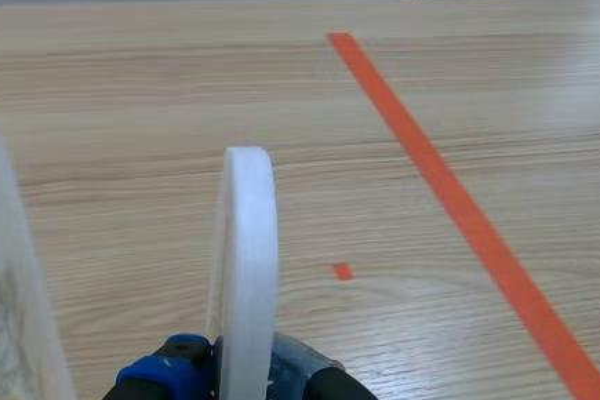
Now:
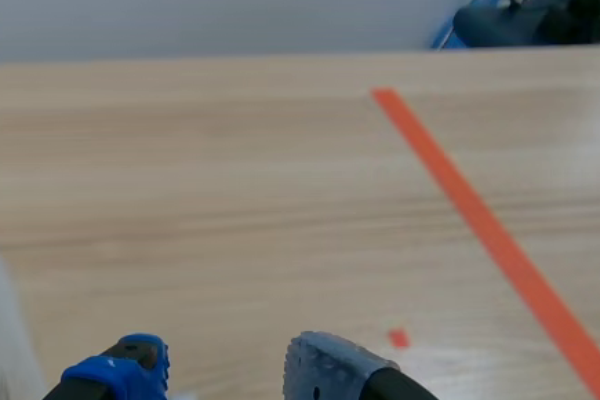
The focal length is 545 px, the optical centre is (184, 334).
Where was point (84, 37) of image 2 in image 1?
out of view
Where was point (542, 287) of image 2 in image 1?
[481, 223]
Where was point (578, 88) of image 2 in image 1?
[528, 34]
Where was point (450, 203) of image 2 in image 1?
[398, 144]
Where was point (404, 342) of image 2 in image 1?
[349, 275]
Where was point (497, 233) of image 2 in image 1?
[442, 173]
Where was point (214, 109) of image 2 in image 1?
[170, 53]
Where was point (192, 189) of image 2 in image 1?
[147, 131]
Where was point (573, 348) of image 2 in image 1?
[505, 278]
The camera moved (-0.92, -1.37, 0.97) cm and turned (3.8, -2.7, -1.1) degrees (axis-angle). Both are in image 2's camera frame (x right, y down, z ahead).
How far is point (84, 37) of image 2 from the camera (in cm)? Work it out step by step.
In image 1: out of view, so can't triangulate
Estimated depth ~ 106.4 cm
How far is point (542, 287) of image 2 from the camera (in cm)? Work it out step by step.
In image 1: (481, 223)
Lens distortion: small
Without the rotation = (481, 223) rotated by (-3.8, 2.7, 1.1) degrees = (513, 264)
Parallax in x = 513 - 542 = -29 px
Pixels from centre = 513 - 184 = 329 px
Depth = (focal length * move right - pixels from centre * move ahead) / parallax = (545 * (-0.92) - 329 * 0.97) / (-29) = (-501.4 - 319.13) / (-29) = -820.53 / (-29) = 28.3 cm
